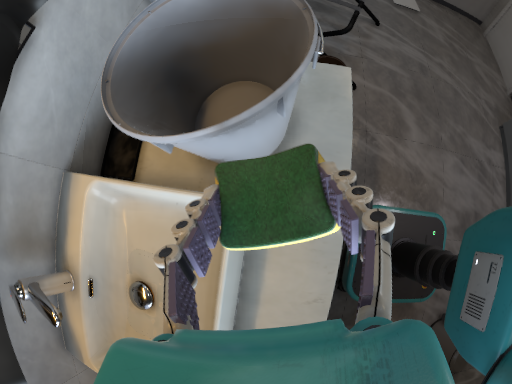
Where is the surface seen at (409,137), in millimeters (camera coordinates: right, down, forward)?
(980, -348, 1153)

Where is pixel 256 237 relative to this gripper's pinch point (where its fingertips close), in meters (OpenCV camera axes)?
(-0.010, 0.027, -0.001)

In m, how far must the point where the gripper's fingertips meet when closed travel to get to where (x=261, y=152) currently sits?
0.235

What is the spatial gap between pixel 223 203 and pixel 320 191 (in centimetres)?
6.6

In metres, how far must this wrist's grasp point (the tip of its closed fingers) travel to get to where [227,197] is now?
0.031

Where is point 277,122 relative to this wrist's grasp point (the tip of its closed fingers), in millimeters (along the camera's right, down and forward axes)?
(17, -93, 126)

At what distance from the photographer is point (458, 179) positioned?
1064 mm

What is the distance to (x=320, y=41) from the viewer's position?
0.199 m

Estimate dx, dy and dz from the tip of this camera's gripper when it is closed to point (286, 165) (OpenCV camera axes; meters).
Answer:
(0.012, -0.023, 0.010)

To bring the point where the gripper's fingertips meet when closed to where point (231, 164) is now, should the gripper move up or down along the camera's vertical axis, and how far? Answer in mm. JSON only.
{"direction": "up", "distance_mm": 24}

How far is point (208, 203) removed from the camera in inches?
5.72

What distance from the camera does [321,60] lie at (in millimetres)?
1078

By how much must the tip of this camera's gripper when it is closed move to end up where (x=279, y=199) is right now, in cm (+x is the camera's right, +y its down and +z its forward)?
(0.6, 0.2, 0.5)

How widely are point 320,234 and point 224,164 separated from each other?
8.6 centimetres

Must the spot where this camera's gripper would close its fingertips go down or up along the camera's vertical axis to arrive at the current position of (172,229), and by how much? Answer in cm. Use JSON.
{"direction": "down", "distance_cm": 1.8}

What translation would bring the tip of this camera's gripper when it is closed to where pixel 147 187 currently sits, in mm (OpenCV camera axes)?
(-187, -11, 183)

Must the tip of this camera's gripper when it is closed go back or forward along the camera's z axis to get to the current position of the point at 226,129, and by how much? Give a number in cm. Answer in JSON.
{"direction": "forward", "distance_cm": 3.8}

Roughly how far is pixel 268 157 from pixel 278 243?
0.211 feet

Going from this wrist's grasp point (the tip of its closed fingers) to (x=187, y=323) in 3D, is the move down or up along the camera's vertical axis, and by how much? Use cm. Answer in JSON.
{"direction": "down", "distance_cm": 4.6}

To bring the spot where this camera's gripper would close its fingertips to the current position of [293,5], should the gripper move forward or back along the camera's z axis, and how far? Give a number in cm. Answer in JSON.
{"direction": "forward", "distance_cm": 6.0}
